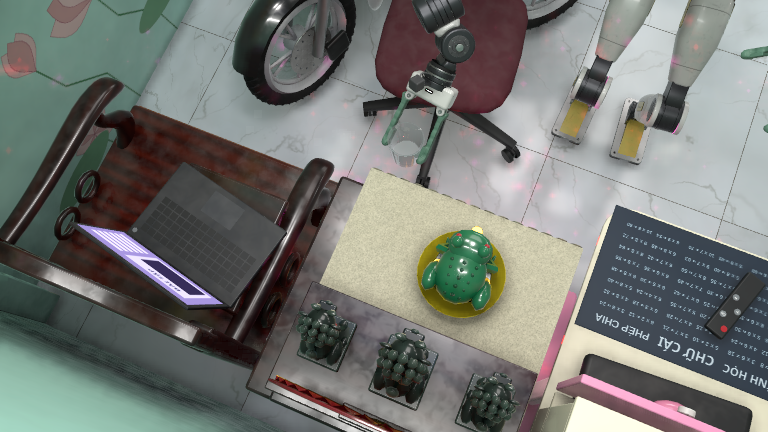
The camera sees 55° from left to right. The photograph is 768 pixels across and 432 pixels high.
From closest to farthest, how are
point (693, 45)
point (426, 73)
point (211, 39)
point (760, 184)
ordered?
point (426, 73), point (693, 45), point (760, 184), point (211, 39)

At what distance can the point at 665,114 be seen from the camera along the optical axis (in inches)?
77.48

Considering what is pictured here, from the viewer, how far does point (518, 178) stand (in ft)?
8.140

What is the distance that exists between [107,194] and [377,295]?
1093mm

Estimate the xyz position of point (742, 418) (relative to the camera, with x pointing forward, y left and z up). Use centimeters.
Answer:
(148.4, -72.2, -40.8)

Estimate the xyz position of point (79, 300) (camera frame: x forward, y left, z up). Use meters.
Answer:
(2.430, 1.004, -0.279)

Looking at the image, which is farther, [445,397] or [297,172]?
[297,172]

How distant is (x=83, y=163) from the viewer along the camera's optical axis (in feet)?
8.022

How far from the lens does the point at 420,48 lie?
6.896ft

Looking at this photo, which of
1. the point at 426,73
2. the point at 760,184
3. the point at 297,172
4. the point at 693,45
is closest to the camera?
the point at 426,73

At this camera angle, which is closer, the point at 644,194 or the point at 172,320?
the point at 172,320

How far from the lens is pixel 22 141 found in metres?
2.112

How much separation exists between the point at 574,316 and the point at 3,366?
3.600 feet

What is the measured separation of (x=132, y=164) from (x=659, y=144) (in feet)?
5.620

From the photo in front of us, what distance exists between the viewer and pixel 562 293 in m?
1.472

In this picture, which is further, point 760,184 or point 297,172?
point 760,184

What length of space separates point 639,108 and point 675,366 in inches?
35.67

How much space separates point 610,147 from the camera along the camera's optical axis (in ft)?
8.194

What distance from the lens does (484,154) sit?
2.510 meters

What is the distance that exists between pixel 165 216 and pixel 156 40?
1.072 meters

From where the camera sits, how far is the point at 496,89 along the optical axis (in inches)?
81.12

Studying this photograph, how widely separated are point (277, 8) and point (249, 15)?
9.1 centimetres

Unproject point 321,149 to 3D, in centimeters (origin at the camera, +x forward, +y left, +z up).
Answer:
(254.2, 21.6, 22.9)
